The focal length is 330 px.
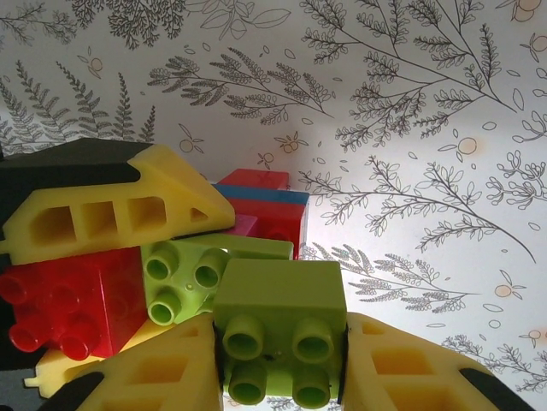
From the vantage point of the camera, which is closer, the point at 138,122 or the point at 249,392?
the point at 249,392

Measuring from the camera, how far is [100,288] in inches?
3.61

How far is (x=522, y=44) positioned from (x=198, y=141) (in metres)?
0.177

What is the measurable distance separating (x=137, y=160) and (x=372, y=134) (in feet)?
0.433

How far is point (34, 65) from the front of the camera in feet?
0.690

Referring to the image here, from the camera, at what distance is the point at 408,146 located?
0.182 m

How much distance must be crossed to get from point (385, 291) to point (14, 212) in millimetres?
192

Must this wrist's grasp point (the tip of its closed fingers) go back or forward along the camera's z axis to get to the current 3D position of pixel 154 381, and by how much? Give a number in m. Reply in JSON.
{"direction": "back", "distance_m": 0.022}

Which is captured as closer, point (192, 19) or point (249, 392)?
point (249, 392)

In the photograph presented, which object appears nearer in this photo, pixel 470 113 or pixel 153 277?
pixel 153 277

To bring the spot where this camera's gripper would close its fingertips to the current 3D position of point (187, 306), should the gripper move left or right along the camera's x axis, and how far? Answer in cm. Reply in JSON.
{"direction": "left", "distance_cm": 3.0}

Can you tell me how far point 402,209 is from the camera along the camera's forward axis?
0.632 feet

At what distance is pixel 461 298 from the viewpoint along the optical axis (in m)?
0.201

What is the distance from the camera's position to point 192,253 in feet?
0.340

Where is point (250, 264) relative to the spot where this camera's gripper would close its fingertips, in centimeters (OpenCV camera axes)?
(-0.8, -1.9, 0.0)

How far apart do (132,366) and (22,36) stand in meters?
0.234

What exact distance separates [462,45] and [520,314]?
15.7cm

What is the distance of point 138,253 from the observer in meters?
0.104

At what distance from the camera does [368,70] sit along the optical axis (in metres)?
0.175

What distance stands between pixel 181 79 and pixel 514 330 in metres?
0.250

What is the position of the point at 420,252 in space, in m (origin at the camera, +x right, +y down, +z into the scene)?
(0.086, 0.028, 0.198)

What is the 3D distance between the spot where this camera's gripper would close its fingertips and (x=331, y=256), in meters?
0.121

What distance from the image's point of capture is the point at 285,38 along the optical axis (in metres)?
0.179

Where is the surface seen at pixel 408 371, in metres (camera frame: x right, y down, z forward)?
(0.029, 0.036, 0.072)

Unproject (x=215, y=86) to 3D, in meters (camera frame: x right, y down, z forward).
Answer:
(-0.035, -0.069, 0.193)

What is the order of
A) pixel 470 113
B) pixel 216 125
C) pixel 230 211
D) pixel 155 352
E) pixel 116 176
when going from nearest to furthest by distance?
pixel 155 352
pixel 116 176
pixel 230 211
pixel 470 113
pixel 216 125

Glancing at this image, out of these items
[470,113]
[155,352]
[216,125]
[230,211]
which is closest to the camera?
[155,352]
